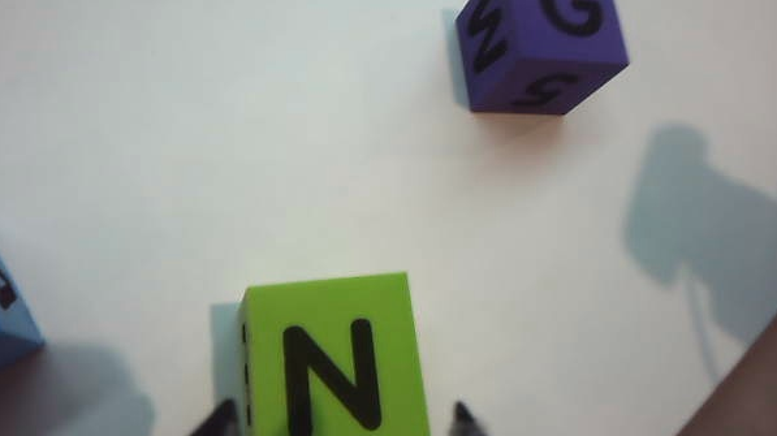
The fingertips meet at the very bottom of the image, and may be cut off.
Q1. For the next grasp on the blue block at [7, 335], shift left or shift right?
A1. left

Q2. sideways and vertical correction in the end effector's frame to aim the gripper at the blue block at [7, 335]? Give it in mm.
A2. 94mm left / 30mm down

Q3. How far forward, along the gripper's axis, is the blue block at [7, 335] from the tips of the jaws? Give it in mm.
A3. around 51mm

